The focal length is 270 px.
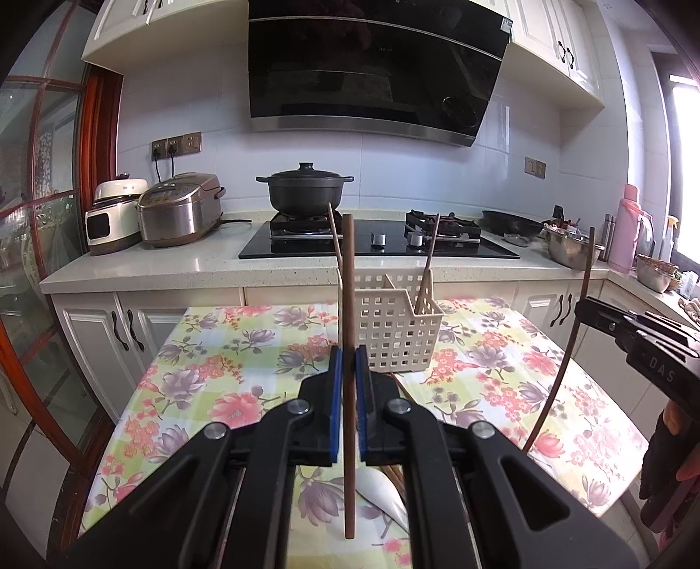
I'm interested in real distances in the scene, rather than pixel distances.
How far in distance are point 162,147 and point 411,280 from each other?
115.5 centimetres

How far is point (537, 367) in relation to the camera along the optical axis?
39.5cm

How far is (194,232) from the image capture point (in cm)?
71.7

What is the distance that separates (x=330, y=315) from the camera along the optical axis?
564 mm

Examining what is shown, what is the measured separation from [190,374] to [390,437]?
1.355 feet

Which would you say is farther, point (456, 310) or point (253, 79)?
point (253, 79)

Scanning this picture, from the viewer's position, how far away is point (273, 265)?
557 millimetres

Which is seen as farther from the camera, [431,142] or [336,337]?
[431,142]

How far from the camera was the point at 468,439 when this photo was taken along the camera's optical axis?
6.1 centimetres

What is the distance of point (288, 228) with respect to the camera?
734mm

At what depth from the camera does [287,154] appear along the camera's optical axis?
96.4 centimetres

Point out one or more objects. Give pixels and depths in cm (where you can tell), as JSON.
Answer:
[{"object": "range hood", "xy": [372, 65], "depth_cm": 67.5}, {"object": "tabletop", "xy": [210, 363], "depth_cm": 39.6}, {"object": "lidded black pot", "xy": [305, 192], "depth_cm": 69.4}, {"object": "gas hob", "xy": [376, 241], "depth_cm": 66.6}, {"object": "white cooker", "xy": [114, 215]}]

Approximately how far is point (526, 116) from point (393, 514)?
1641 mm

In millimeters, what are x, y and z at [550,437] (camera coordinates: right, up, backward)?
(281, -208, -256)

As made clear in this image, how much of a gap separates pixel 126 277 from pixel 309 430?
67.4 centimetres

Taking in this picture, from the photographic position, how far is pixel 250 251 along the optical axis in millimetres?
616

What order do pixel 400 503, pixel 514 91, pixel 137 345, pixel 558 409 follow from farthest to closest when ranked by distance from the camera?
pixel 514 91
pixel 137 345
pixel 558 409
pixel 400 503

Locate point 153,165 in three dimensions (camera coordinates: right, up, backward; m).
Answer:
(-0.859, 0.537, -0.864)
